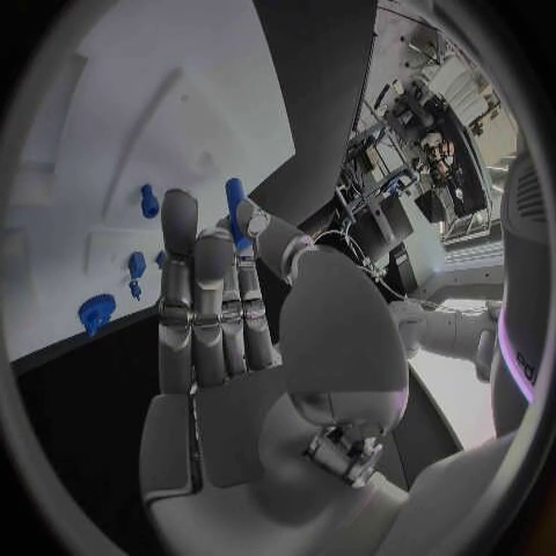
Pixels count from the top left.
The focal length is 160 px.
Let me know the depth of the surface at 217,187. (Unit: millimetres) 151
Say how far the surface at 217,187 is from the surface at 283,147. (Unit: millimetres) 87
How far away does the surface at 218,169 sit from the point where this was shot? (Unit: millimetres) 132
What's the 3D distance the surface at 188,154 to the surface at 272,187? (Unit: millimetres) 160
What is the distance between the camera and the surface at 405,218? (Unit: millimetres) 896
